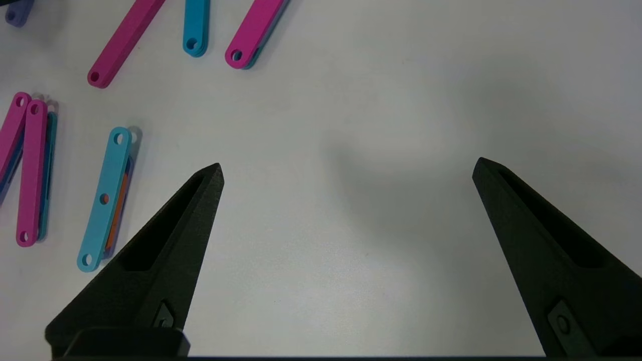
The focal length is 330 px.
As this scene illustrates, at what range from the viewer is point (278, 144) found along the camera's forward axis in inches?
9.55

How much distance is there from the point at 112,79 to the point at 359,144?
22.8cm

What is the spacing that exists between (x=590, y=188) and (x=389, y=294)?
0.137 m

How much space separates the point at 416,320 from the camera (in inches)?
8.18

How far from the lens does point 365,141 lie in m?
0.228

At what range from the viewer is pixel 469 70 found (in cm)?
21.6

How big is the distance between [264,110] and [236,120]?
0.078ft

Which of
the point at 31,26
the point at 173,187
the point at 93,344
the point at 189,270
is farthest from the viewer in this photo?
the point at 31,26

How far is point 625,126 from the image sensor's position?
0.193 meters

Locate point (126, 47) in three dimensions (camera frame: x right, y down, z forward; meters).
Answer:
(-0.168, -0.117, 0.276)

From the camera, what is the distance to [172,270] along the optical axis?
0.082 m

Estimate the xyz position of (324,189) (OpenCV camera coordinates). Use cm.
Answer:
(0.0, 0.4, 23.1)

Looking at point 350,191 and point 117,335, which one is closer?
point 117,335

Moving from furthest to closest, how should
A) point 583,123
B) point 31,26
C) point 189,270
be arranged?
point 31,26 > point 583,123 > point 189,270

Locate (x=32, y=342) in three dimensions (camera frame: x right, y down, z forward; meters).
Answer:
(-0.250, 0.135, 0.279)

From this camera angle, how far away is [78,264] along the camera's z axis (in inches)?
10.13

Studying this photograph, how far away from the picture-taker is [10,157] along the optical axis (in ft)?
0.967

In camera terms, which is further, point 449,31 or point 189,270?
point 449,31

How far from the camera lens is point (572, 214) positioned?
0.194 m

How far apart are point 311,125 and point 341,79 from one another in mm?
39

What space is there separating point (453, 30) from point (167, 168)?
23.7cm

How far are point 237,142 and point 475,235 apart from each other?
0.180 meters
